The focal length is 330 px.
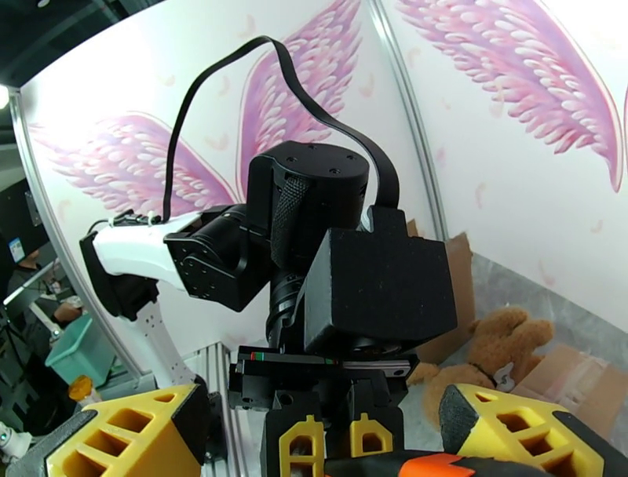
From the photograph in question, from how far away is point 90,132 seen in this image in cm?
64.1

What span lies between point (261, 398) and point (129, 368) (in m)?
0.86

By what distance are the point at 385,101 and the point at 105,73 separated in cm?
76.0

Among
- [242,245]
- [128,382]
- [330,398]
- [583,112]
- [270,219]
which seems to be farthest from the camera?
[128,382]

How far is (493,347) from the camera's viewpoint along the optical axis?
423 mm

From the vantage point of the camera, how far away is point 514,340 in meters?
0.40

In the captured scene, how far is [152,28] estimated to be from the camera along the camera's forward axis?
2.029 feet

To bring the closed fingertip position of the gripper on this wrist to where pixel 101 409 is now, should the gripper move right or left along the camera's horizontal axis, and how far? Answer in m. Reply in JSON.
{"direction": "left", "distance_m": 0.059}

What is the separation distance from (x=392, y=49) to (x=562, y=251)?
2.187 ft

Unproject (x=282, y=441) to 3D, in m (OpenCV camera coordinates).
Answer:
(-0.017, 0.087, 0.122)

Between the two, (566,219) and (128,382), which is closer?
(566,219)

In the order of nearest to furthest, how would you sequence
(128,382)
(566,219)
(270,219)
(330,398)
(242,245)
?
(330,398), (270,219), (242,245), (566,219), (128,382)

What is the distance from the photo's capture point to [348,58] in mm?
787

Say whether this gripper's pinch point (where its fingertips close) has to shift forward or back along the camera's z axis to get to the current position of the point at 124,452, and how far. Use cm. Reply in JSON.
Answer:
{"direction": "back", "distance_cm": 4.2}

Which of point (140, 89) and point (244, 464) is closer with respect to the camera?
point (244, 464)

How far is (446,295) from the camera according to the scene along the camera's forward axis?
98 millimetres

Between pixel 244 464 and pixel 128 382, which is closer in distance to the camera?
pixel 244 464

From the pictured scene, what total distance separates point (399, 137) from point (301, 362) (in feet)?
2.75

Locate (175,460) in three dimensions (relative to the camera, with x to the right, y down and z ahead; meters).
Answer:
(-0.038, 0.058, 0.065)

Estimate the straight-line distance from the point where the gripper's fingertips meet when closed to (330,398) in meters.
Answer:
0.07

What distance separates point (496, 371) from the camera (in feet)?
1.28

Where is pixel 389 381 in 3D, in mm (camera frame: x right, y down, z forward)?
(38, 81, 173)

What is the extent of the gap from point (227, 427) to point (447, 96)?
0.89 meters

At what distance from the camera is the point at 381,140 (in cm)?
87.0

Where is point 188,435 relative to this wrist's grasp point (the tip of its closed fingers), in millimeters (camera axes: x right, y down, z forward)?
(-40, 7, -15)

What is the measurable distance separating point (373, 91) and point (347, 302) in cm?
85.8

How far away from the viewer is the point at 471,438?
68mm
